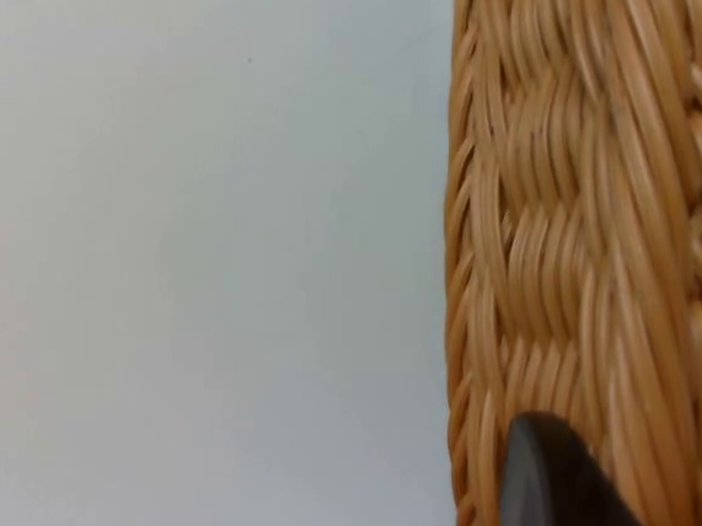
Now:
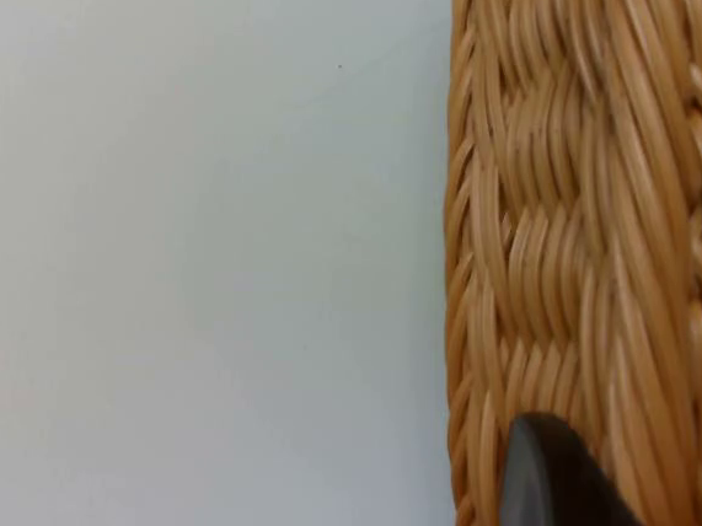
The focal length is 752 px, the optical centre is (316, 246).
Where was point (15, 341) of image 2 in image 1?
out of view
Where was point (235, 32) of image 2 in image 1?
[135, 39]
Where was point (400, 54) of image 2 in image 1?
[312, 54]
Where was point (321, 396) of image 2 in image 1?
[241, 401]
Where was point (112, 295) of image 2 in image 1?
[11, 310]
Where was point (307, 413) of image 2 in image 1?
[227, 420]
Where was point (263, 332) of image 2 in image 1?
[177, 340]
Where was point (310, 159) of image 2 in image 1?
[220, 162]
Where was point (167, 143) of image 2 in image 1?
[66, 153]
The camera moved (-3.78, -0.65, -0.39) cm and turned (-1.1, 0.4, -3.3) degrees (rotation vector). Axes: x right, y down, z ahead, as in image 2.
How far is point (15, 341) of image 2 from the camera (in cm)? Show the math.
Match in image 1: out of view, so can't triangulate
Estimated depth ≈ 26.0 cm
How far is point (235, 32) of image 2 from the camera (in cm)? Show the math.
Match in image 1: (135, 39)
Lens distortion: small
Without the rotation = (135, 39) rotated by (1.1, -0.4, 3.3) degrees = (141, 13)
Shift in x = 141 - 235 = -94 px
Pixels from centre = 141 - 316 = -175 px
Depth = (focal length × move right - pixels from centre × move ahead) / shift = (752 × (-3.78) - (-175) × (-0.39)) / (-94) = (-2842.56 - 68.25) / (-94) = -2910.81 / (-94) = 31.0 cm
